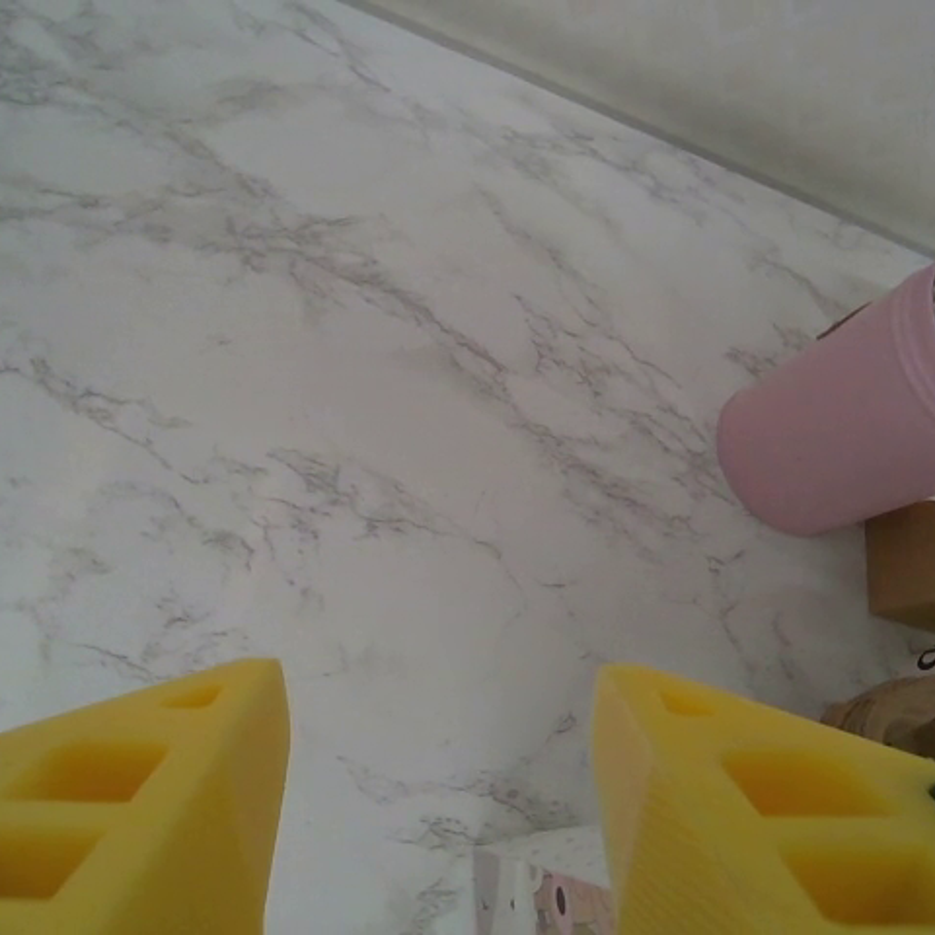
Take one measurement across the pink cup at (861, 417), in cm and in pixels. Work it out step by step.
Physical size ≈ 9.9 cm
Opposite edges: (812, 345), (917, 499)
Size in pixels = √((917 - 812)² + (499 - 345)²) = 186 px
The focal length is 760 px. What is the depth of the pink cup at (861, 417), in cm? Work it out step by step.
Distance from the camera = focal length · physical size / size in pixels = 760 · 9.9 / 186 = 40.5 cm
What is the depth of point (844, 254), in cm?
58.3
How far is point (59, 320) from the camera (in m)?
0.378
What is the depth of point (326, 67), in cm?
48.9
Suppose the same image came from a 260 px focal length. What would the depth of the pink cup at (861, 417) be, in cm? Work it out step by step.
Distance from the camera = focal length · physical size / size in pixels = 260 · 9.9 / 186 = 13.8 cm
